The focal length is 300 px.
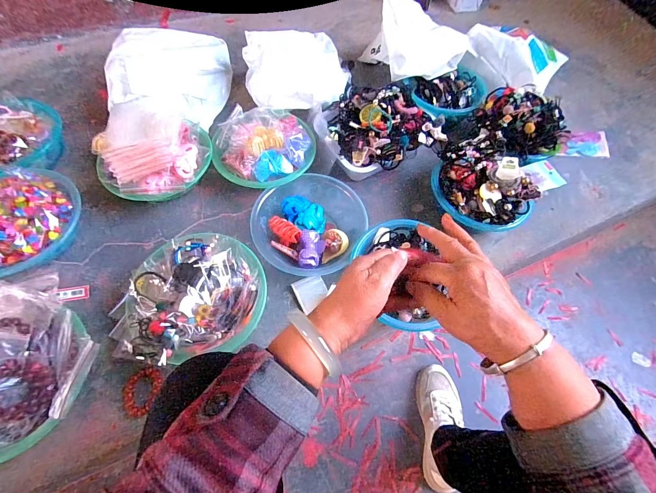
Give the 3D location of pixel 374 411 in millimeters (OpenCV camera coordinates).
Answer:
(110, 387, 714)

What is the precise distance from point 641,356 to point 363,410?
0.77 metres

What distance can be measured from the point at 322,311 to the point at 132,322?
40.9 cm

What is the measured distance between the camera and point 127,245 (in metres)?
0.66

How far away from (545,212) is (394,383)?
22.56 inches

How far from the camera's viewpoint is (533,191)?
2.150ft

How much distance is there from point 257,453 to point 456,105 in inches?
36.91

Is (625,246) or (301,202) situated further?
(625,246)

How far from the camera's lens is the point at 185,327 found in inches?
20.23

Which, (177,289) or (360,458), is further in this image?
(360,458)

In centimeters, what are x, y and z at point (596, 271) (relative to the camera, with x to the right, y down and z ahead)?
(81.3, 7.6, 92.2)

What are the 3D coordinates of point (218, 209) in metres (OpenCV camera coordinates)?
(-0.256, -0.086, 0.715)

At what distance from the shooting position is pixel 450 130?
841mm

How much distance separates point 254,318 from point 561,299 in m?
0.87

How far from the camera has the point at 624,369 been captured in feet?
2.61

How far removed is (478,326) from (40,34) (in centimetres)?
145.2

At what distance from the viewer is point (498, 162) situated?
67.4 cm

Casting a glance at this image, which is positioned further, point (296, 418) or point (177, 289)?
point (177, 289)

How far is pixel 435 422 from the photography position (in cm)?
63.7

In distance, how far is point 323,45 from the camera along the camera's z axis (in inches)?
34.89

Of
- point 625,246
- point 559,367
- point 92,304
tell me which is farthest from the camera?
point 625,246

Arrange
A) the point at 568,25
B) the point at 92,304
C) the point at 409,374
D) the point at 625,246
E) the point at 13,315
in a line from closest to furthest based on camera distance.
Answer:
the point at 13,315 → the point at 92,304 → the point at 409,374 → the point at 625,246 → the point at 568,25

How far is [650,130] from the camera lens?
3.121 ft
